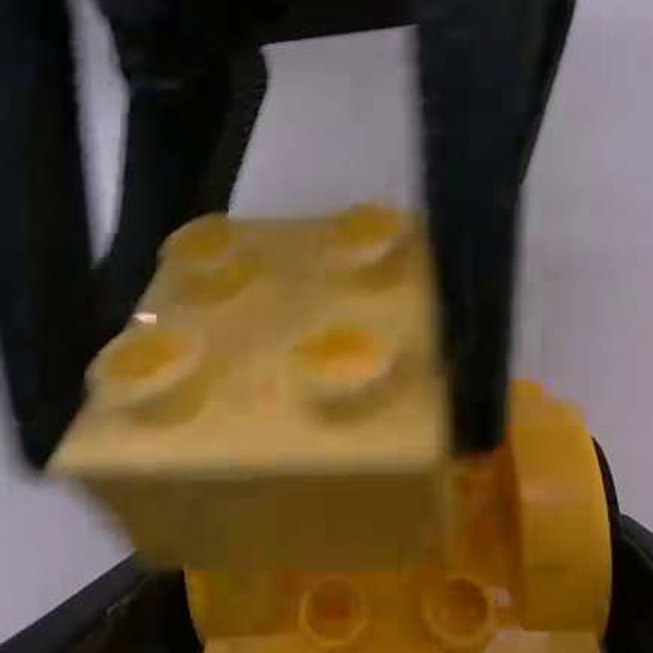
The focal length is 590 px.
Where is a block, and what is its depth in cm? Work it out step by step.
Pixel: (262, 423)
Endpoints: (89, 396), (444, 384)
Apparent size = sqrt((444 - 89)**2 + (396 - 384)**2) = 355 px
Actual size ~ 3.1 cm
Distance = focal length * actual size / apparent size = 590 * 3.1 / 355 = 5.2 cm
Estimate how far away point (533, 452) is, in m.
0.074
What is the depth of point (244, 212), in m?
0.176
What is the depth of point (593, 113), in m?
0.201
